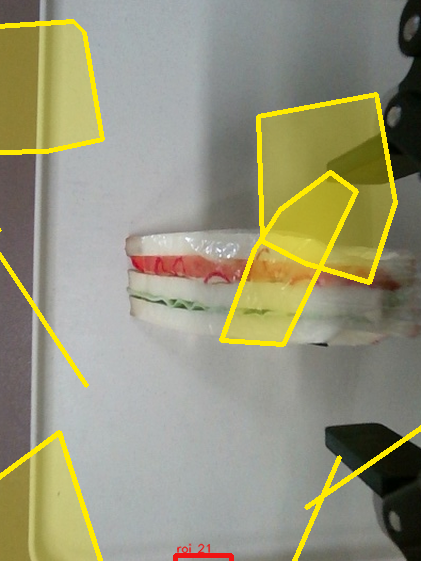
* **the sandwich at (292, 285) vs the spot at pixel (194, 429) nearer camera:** the sandwich at (292, 285)
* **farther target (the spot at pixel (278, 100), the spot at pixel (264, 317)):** the spot at pixel (278, 100)
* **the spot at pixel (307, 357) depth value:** 26.3 cm
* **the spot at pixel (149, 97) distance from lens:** 23.5 cm
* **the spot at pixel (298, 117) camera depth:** 25.3 cm
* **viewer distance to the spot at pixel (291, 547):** 26.7 cm
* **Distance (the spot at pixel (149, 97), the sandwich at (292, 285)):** 14.4 cm
